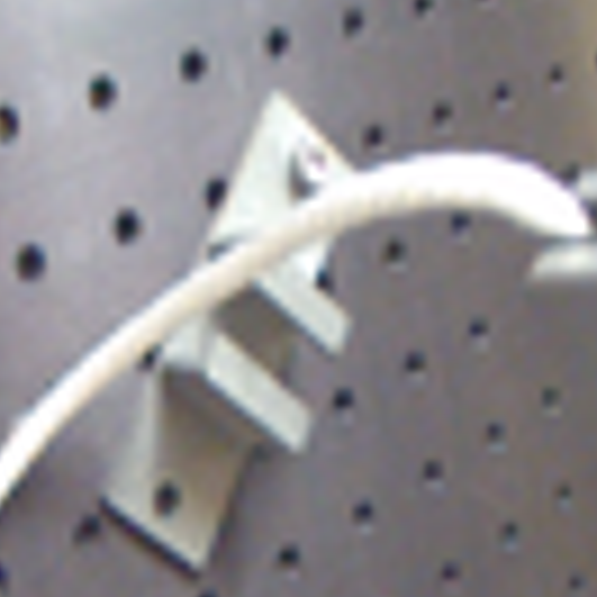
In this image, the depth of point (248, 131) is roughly 242 mm.
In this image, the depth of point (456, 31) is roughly 276 mm.
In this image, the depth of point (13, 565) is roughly 211 mm.
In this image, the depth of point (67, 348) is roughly 218 mm.
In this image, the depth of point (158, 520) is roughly 227 mm.
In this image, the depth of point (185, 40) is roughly 232 mm.
